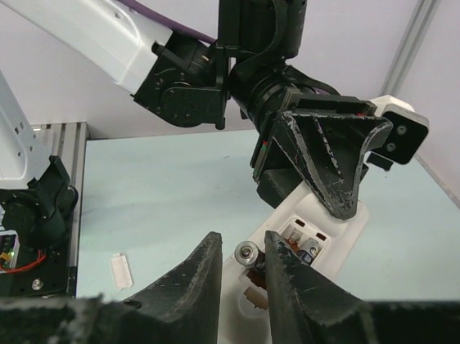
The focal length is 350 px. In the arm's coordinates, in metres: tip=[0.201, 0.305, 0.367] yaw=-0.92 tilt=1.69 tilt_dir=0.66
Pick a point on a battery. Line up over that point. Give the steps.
Battery: pixel (248, 254)
Going straight down, the gripper lands at: (239, 258)
Offset right in the image ≈ 0.004 m
Offset up in the image ≈ 0.002 m
Image right, in the arm's axes = (cos(yaw), sin(yaw)) = (cos(-0.92), sin(-0.92)) = (0.606, -0.796)
Image up, in the arm's axes = (-sin(yaw), cos(yaw)) = (0.796, 0.606)
Move = offset right × image right + offset up × image up = 0.004 × (0.606, -0.796) + 0.002 × (0.796, 0.606) = (0.004, -0.002) m
Target = tip + move = (0.201, 0.305) + (0.004, -0.002) = (0.205, 0.303) m
Length of the move = √(0.004² + (-0.002)²) = 0.004 m
Lined up to begin with (within 0.02 m)? 0.004 < 0.02, so yes
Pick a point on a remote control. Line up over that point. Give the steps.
Remote control: pixel (336, 239)
Going straight down, the gripper lands at: (239, 258)
Offset right in the image ≈ 0.055 m
Offset up in the image ≈ 0.027 m
Image right, in the arm's axes = (cos(yaw), sin(yaw)) = (cos(-0.92), sin(-0.92)) = (0.606, -0.796)
Image up, in the arm's axes = (-sin(yaw), cos(yaw)) = (0.796, 0.606)
Move = offset right × image right + offset up × image up = 0.055 × (0.606, -0.796) + 0.027 × (0.796, 0.606) = (0.055, -0.027) m
Target = tip + move = (0.201, 0.305) + (0.055, -0.027) = (0.256, 0.278) m
Length of the move = √(0.055² + (-0.027)²) = 0.061 m
Lined up to begin with (within 0.02 m)? 0.061 ≥ 0.02, so no
